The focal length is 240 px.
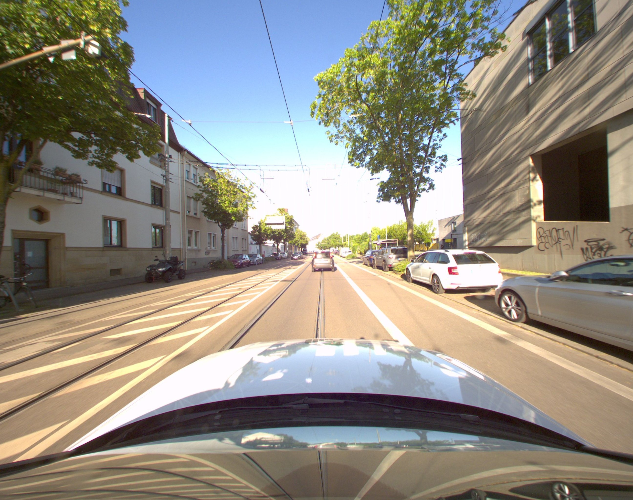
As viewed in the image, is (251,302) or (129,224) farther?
(129,224)

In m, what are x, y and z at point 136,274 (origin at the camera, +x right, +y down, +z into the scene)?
(-11.97, 1.68, 15.38)

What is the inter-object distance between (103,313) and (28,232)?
7532mm

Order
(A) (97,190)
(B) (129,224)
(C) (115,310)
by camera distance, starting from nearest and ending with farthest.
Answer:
(C) (115,310) < (A) (97,190) < (B) (129,224)

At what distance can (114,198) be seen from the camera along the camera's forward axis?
45.7 feet

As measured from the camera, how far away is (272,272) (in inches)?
670

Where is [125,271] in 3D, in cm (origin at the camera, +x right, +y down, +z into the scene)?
(-1195, 136, 1450)

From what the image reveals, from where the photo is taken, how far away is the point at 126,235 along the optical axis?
1463 centimetres

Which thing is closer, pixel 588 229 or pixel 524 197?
pixel 588 229

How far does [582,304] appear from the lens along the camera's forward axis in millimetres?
3534

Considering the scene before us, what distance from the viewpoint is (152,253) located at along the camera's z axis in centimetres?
1682

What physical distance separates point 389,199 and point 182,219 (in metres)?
17.4

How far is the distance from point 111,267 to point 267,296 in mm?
11745

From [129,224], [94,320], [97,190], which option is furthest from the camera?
[129,224]

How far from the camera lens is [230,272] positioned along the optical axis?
18860 mm

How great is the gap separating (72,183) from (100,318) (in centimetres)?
955

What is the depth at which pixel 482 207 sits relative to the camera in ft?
44.3

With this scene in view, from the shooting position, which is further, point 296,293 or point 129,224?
point 129,224

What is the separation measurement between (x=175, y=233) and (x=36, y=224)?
953 centimetres

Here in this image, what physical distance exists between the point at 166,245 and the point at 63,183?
18.5ft

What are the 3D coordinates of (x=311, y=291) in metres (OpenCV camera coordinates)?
(-0.34, 1.57, 8.78)

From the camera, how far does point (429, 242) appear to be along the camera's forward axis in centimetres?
5941

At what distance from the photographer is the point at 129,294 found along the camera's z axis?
1000 centimetres
